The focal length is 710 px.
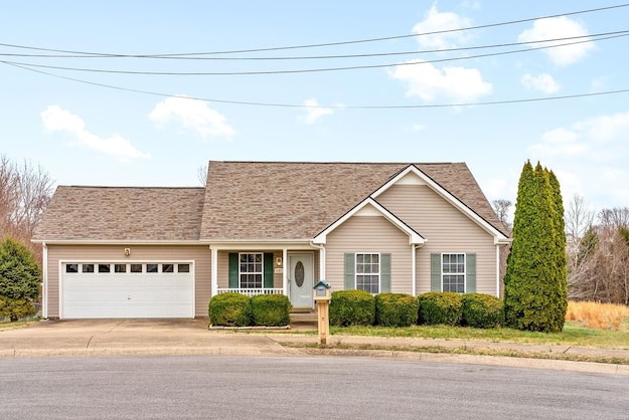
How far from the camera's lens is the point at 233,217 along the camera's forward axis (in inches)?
1020

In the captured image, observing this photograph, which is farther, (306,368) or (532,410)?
(306,368)

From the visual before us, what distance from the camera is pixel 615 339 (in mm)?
19447

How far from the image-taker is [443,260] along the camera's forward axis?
25.4m

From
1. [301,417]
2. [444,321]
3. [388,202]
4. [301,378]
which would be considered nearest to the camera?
[301,417]

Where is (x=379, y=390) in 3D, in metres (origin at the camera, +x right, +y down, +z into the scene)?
(1.04, 2.86, 11.23)

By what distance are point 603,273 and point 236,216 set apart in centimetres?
2775

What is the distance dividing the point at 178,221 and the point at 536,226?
13217 millimetres

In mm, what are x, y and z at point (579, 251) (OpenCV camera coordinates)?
(16885, 2665, 45176)

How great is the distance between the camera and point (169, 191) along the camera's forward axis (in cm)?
2971

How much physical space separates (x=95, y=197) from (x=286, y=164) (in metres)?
7.95

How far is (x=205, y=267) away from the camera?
86.3ft

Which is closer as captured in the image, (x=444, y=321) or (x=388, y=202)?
(x=444, y=321)

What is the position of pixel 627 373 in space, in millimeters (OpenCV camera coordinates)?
(6204, 3242, 14035)

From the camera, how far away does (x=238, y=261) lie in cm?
2627

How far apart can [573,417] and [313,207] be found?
17879mm

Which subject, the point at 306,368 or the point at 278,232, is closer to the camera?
the point at 306,368

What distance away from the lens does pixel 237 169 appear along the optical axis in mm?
29565

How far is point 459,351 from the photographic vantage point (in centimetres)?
1593

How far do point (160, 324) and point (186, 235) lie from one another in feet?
12.6

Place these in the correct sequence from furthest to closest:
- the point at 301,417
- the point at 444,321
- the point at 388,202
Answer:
the point at 388,202 → the point at 444,321 → the point at 301,417

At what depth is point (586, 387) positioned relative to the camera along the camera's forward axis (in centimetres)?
1199

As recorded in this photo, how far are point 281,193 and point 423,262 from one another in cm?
631
